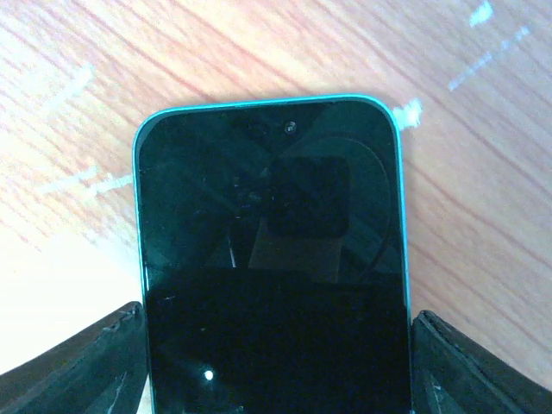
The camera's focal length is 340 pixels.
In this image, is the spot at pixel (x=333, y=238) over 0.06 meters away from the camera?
yep
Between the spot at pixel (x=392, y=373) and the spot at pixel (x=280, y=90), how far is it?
The vector from the spot at pixel (x=280, y=90) to the spot at pixel (x=392, y=373) has a length of 0.084 meters.
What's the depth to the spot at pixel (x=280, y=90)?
Along the camera's viewing axis, the spot at pixel (x=280, y=90) is 0.097 meters out.
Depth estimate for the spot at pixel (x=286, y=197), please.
The estimated depth of the spot at pixel (x=286, y=197) from the camera is 0.090 meters.
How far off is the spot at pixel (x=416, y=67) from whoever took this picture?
The estimated depth of the spot at pixel (x=416, y=67) from the camera is 0.097 meters.
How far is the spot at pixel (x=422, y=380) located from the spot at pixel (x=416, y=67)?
The spot at pixel (x=422, y=380) and the spot at pixel (x=416, y=67) are 0.086 meters apart.
